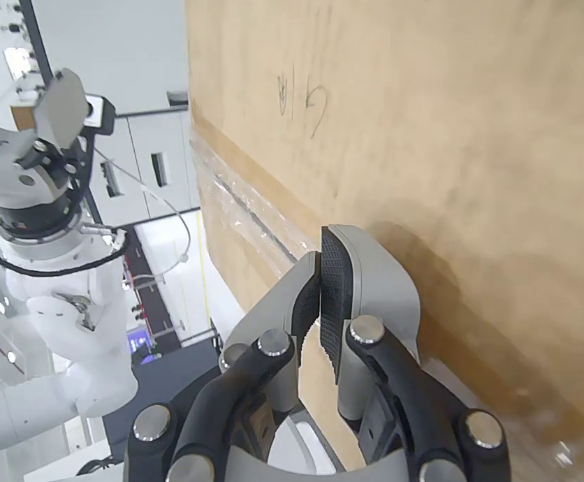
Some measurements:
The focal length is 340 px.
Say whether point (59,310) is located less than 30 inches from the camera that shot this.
Yes
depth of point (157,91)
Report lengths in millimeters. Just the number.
829
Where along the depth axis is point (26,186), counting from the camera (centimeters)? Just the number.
29.5
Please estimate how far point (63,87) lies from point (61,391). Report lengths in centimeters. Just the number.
46.1
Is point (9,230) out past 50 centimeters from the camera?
No
